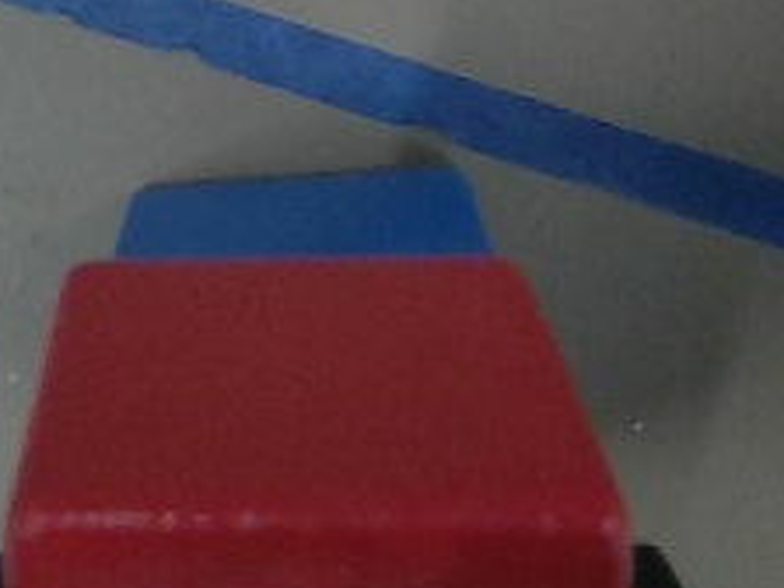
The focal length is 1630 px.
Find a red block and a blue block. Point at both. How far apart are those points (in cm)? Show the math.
Red block: at (316, 512), depth ≈ 13.0 cm
Blue block: at (309, 215), depth ≈ 21.8 cm
Difference across the image ≈ 1.7 cm
Depth difference = 21.8 − 13.0 = 8.8 cm
Straight-line distance = √(difference across the image² + depth difference²) = √(1.7² + 8.8²) = 9.0 cm
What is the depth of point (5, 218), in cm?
23.7
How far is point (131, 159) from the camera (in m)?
0.233
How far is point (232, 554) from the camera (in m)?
0.130
